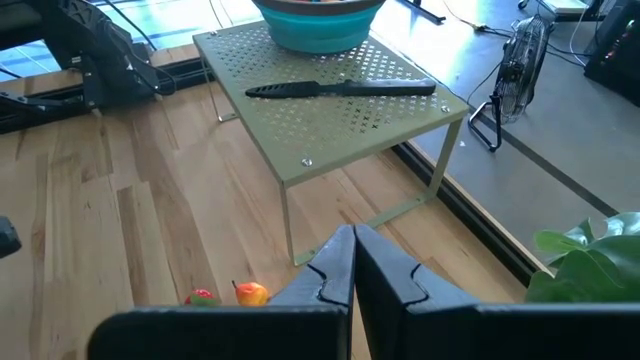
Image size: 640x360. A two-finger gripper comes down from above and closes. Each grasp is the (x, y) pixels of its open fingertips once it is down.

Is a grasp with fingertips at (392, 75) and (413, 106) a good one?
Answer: Yes

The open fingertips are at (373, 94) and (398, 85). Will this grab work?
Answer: No

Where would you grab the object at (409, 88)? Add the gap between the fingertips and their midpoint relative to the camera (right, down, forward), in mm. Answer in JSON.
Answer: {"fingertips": [[382, 77], [391, 104]], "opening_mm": 55, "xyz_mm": [70, -104, 376]}

